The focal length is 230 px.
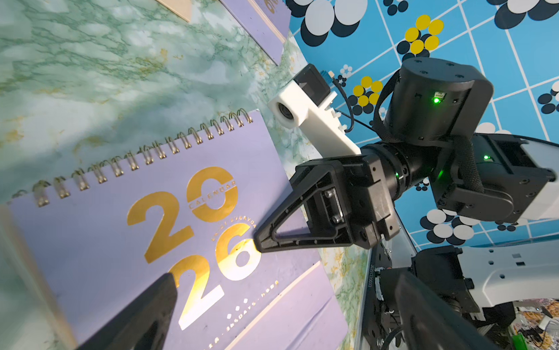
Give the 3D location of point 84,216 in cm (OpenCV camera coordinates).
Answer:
(-10.7, 2.1, 12.7)

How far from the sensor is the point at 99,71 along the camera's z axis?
0.182 metres

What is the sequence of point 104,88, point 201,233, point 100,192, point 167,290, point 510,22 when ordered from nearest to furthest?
point 167,290, point 100,192, point 201,233, point 104,88, point 510,22

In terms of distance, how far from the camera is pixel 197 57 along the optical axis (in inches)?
10.62

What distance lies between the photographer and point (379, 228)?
7.16 inches

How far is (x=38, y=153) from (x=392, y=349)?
49.2 cm

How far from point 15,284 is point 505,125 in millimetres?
767

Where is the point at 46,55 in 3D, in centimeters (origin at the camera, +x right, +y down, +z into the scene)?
(-16.7, -8.0, 15.7)

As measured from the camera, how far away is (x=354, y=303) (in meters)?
0.373

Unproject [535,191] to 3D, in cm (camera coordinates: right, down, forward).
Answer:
(22.2, 1.3, 19.3)

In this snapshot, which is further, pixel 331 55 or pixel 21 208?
pixel 331 55

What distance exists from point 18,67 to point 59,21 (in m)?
0.051

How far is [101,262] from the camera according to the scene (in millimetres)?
130

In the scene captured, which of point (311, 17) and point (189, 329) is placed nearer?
point (189, 329)

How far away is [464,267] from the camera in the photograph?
34.2 centimetres

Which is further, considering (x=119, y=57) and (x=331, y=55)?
(x=331, y=55)

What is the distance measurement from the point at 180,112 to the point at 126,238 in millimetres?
134

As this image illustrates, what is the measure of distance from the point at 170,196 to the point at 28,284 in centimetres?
7.6

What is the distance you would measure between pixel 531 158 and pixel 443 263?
0.707 ft

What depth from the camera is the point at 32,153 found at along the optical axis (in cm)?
14.0

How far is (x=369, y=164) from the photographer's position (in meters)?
0.170

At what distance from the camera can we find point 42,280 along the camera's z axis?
4.57 inches

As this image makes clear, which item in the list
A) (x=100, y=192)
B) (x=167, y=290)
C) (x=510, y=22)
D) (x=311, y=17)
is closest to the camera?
(x=167, y=290)
